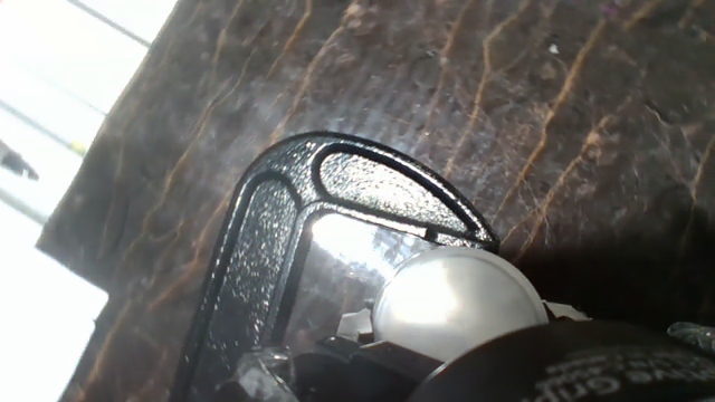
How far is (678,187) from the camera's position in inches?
10.34

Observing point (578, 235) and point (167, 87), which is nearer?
point (578, 235)

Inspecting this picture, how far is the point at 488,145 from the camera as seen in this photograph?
271mm

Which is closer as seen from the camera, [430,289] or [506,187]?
[430,289]

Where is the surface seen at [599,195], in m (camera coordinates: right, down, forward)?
(0.122, -0.004, 0.265)

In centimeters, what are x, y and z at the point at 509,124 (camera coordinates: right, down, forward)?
(7.7, -4.3, 27.0)

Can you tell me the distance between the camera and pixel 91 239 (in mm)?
285

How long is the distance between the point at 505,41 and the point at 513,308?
155 mm

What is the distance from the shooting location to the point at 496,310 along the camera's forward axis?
0.613 ft

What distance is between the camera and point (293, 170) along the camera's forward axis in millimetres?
264

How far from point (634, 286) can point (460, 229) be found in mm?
96

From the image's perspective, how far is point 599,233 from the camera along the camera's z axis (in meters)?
0.264

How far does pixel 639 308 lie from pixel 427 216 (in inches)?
4.70

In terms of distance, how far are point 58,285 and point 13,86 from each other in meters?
0.119

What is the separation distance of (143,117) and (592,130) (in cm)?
24.6

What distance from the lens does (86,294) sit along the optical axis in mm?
283

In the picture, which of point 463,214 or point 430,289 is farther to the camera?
point 463,214

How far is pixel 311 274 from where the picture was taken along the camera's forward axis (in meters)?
0.274

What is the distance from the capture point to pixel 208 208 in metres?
0.281

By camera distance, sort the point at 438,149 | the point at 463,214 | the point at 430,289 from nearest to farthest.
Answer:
the point at 430,289
the point at 463,214
the point at 438,149

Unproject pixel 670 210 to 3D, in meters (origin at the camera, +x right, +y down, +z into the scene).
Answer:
(0.158, 0.003, 0.262)

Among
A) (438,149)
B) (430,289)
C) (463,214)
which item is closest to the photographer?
(430,289)

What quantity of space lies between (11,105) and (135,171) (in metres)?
0.086
